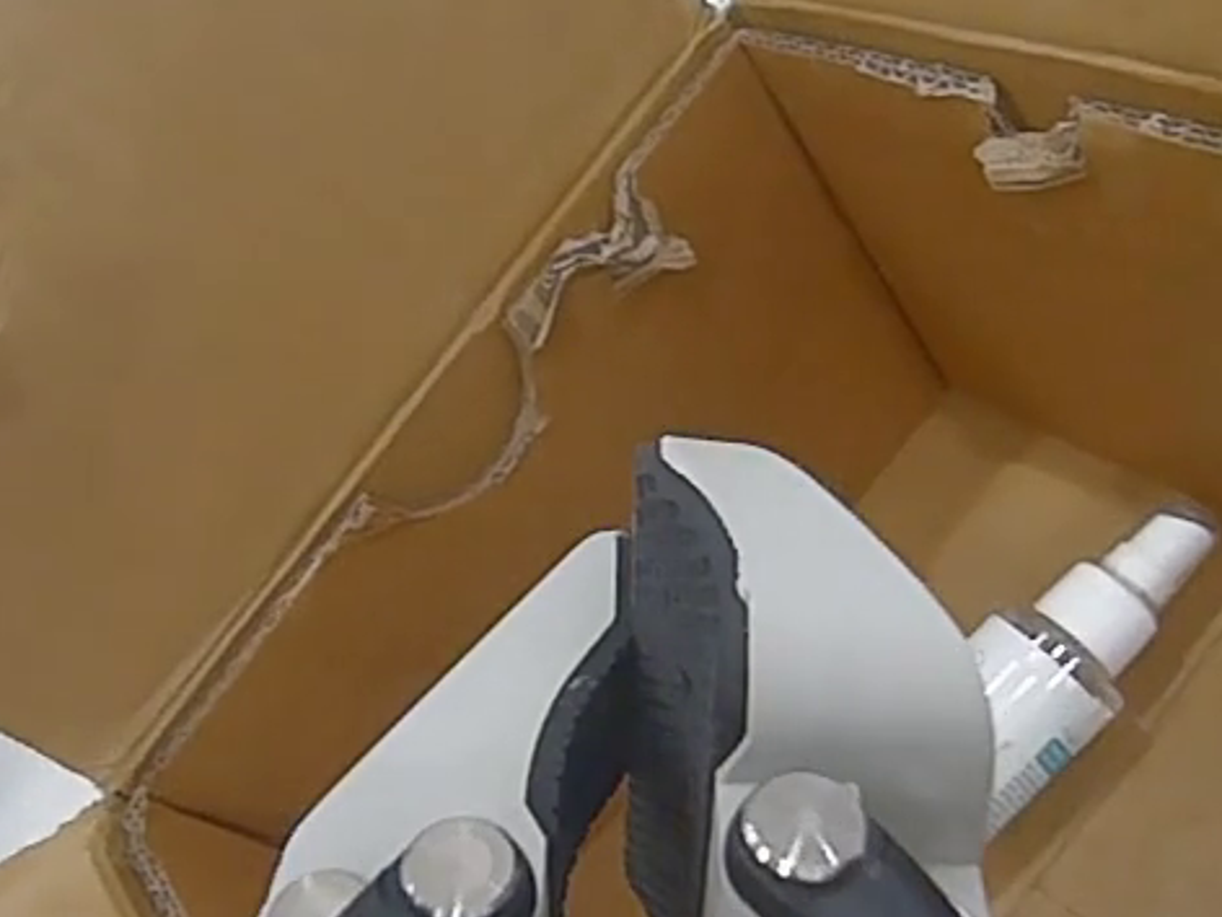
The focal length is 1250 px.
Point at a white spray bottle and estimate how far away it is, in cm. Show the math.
Pixel: (1044, 661)
Opposite edges: (1026, 610), (1120, 700)
Apparent size = sqrt((1120 - 1026)^2 + (700 - 610)^2) = 130 px
Actual size ≈ 3.2 cm
Distance = focal length * actual size / apparent size = 1250 * 3.2 / 130 = 30.8 cm
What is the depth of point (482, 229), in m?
0.27
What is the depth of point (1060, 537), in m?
0.35
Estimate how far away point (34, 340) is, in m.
0.24
